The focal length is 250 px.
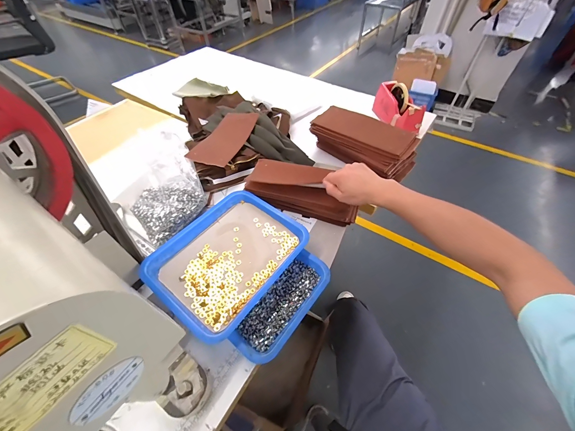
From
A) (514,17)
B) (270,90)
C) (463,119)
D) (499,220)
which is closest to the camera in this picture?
(270,90)

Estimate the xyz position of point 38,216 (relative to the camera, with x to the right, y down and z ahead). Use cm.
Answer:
(-21.1, 0.1, 21.2)

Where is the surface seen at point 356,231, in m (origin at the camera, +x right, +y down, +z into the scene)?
(0.388, 0.088, 1.401)

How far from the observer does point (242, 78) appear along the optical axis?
1.029 metres

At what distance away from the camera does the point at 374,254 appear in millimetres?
1316

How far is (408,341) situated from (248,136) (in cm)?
112.8

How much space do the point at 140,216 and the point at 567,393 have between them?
2.307 feet

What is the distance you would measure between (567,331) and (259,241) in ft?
1.483

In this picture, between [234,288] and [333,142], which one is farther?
[333,142]

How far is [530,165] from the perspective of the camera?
65.63 inches

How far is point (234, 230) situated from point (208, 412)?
319mm

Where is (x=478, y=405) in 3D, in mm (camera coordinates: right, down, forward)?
(735, 730, 954)

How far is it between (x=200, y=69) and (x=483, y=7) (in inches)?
65.63

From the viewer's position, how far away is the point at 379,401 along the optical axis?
1.684ft

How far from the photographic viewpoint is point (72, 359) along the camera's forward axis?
15.2 cm

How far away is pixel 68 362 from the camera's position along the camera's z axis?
15.1cm

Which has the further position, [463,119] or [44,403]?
[463,119]

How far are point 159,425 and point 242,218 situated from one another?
0.374 m

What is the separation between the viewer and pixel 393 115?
2.599 ft

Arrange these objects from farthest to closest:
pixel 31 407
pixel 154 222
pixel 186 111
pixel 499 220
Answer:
pixel 499 220 > pixel 186 111 > pixel 154 222 > pixel 31 407

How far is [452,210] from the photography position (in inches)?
16.03

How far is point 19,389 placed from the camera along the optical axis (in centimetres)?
13.3

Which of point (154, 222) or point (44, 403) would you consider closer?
point (44, 403)
